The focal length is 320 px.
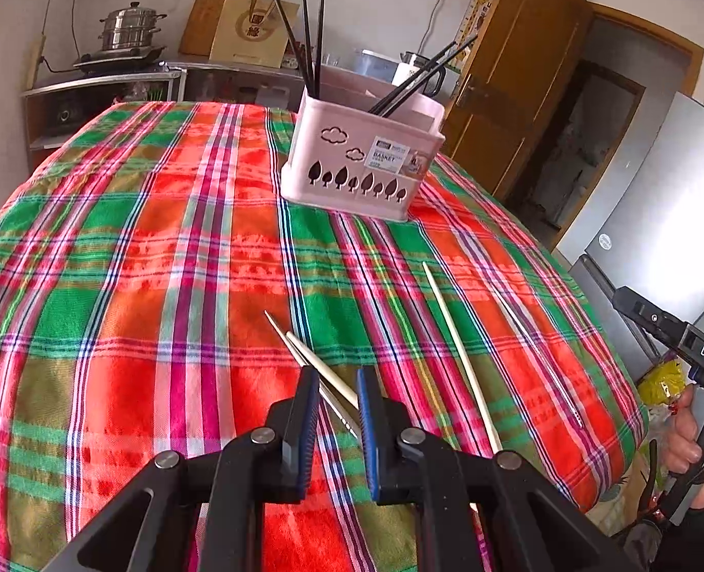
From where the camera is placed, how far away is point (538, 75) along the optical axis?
4.009ft

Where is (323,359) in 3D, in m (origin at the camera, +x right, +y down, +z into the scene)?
(-0.017, 0.045, 0.191)

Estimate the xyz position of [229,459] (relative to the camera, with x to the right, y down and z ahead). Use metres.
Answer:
(-0.030, 0.043, 0.065)

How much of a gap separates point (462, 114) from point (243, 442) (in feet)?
5.287

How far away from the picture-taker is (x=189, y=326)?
0.172 meters

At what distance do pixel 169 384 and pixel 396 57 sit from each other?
1845 mm

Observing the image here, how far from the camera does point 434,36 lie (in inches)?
52.18

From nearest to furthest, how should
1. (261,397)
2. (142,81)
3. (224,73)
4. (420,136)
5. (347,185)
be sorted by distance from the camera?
(261,397) → (420,136) → (347,185) → (142,81) → (224,73)

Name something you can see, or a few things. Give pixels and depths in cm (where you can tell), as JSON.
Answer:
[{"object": "steamer pot", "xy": [132, 30]}, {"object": "pink utensil basket", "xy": [363, 163], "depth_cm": 30.0}, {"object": "metal chopstick", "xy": [540, 350], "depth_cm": 26.8}]

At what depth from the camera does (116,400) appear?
0.122m

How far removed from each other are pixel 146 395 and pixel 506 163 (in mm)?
2032

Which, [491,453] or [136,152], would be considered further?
[136,152]

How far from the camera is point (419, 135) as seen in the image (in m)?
0.284

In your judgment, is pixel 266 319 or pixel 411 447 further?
pixel 266 319

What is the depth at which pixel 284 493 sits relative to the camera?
63 millimetres

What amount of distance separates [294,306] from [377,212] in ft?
0.568

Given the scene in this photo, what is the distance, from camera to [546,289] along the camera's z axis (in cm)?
37.6

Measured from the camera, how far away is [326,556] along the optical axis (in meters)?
0.106
